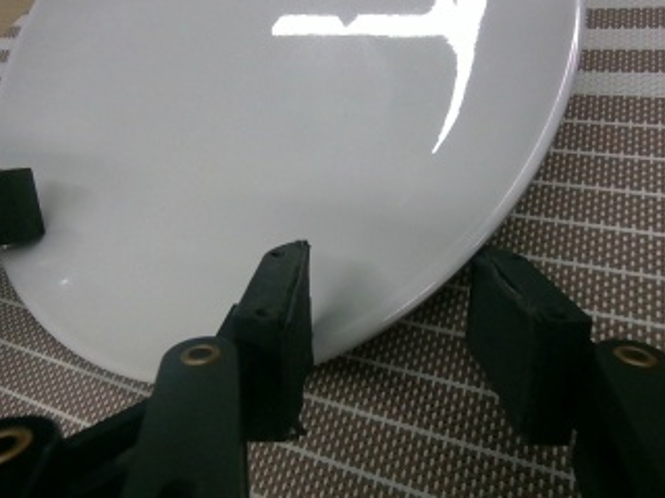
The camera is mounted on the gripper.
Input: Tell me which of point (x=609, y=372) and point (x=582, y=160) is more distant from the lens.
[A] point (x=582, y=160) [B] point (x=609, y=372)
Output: A
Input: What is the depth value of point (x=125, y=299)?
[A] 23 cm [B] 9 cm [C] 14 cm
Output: C
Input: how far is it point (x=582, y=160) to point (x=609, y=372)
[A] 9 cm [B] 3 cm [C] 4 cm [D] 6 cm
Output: A
